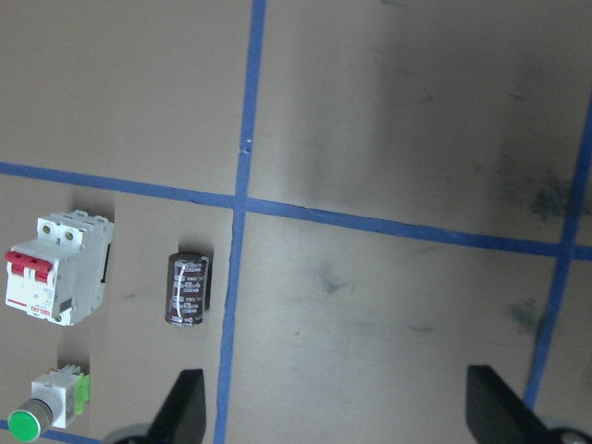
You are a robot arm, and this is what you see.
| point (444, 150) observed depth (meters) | 0.306 |
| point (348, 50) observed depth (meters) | 0.302 |
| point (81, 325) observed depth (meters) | 0.364 |
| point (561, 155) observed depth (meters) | 0.297 |
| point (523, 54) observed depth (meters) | 0.289 |
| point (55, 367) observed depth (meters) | 0.374 |
